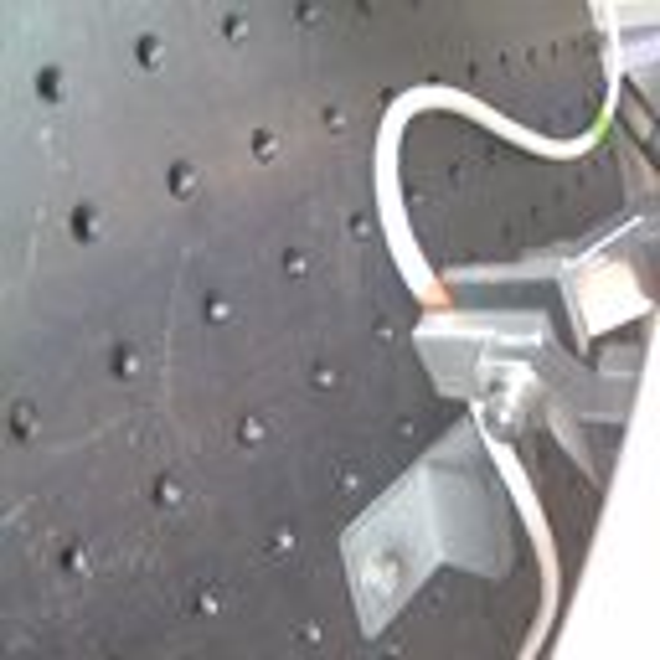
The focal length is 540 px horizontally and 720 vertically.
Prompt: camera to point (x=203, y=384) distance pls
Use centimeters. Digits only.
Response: 13

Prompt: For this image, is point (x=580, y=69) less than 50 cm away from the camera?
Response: yes

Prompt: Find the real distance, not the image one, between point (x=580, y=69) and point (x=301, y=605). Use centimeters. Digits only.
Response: 24

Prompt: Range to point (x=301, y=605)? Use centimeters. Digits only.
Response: 14

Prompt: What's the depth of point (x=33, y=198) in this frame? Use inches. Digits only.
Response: 4

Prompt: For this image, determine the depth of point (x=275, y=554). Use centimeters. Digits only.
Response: 14

